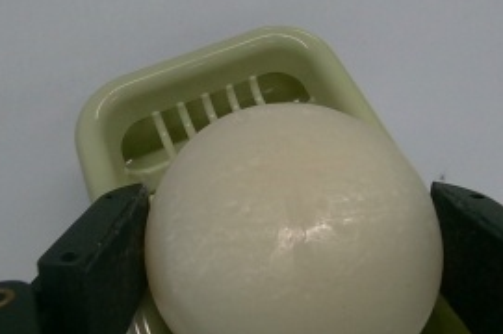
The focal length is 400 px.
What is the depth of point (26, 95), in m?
0.162
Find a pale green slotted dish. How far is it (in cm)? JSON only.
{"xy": [273, 65], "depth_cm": 13.5}
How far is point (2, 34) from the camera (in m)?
0.174
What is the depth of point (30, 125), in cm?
15.7
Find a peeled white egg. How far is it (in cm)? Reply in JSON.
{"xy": [296, 238], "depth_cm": 7.4}
